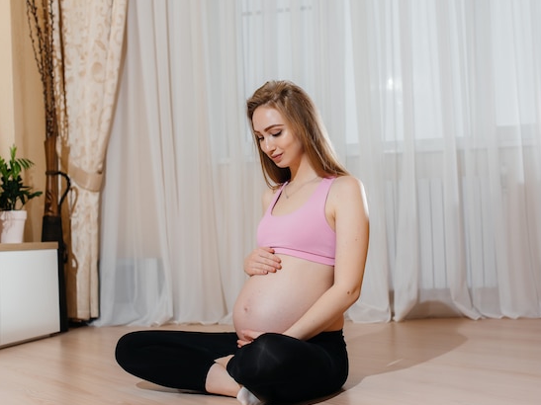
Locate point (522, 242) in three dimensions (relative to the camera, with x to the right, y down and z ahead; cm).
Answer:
(108, 17, 283)

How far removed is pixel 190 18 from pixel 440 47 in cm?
119

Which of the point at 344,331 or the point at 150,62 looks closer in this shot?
the point at 344,331

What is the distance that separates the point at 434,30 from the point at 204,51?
1068mm

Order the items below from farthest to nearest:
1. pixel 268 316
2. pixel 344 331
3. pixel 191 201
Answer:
pixel 191 201 > pixel 344 331 > pixel 268 316

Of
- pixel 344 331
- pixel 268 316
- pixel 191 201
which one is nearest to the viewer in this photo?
pixel 268 316

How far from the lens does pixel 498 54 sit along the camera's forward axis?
2.90 m

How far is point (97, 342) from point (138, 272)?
2.03ft

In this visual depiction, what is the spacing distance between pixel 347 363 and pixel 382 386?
12cm

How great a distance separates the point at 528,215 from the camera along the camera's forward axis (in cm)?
284

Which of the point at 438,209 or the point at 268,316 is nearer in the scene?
the point at 268,316

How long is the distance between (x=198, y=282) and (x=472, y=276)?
125 cm

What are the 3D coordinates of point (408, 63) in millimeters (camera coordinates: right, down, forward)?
(611, -613, 2913)

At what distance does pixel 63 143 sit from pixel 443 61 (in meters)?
1.90

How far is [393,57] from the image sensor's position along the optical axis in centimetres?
295

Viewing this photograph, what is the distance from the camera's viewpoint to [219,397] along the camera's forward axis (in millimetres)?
1610

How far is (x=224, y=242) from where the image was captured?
124 inches

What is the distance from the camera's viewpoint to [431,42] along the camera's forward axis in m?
2.93

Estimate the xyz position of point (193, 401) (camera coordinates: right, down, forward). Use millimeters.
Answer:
(-185, 479, 1586)

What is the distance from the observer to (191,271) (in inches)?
124

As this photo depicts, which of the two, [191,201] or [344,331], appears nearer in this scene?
[344,331]

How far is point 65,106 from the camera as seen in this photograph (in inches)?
132

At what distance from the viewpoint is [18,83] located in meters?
3.18
